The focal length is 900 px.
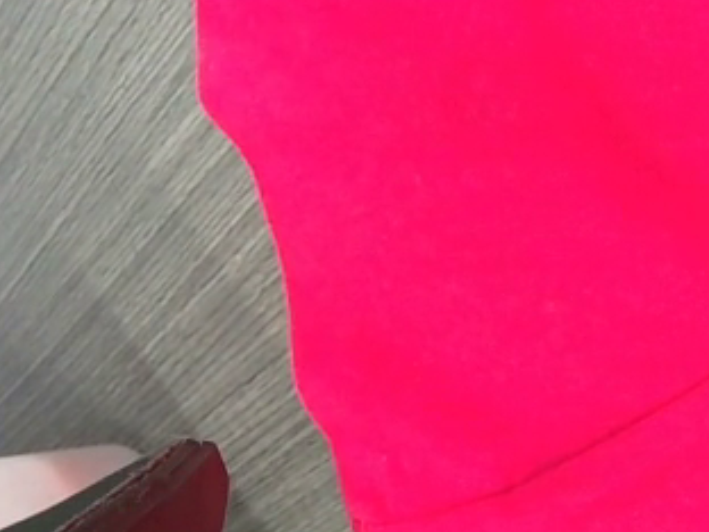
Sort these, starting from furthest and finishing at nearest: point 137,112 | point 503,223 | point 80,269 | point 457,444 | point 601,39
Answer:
point 80,269 → point 137,112 → point 457,444 → point 503,223 → point 601,39

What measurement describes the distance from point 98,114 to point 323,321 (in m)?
0.093

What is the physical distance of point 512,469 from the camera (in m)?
0.222

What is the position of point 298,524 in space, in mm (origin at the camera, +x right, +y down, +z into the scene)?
(-17, 80, 275)

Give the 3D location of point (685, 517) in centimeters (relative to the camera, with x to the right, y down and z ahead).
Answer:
(7.8, 5.9, 19.9)

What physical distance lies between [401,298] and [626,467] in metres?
0.070

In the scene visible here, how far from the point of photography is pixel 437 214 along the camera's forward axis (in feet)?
0.713

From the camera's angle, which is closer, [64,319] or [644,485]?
[644,485]

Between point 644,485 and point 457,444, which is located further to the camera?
point 457,444

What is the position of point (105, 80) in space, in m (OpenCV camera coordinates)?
(-0.069, -0.051, 0.271)

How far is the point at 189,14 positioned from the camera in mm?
248

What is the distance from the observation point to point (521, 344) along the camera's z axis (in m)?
0.213

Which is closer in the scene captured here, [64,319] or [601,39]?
[601,39]

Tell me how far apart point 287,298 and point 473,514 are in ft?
0.252

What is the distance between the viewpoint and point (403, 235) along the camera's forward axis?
224 mm

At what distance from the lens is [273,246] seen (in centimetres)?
25.2

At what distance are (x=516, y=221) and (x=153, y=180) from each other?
115mm

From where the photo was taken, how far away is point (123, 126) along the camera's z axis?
27.2 centimetres

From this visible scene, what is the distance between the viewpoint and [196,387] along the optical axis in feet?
0.933

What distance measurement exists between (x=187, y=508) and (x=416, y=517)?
120 mm

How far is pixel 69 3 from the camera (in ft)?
0.892

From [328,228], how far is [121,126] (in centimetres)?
7.6

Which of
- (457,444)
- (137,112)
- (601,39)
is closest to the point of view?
(601,39)
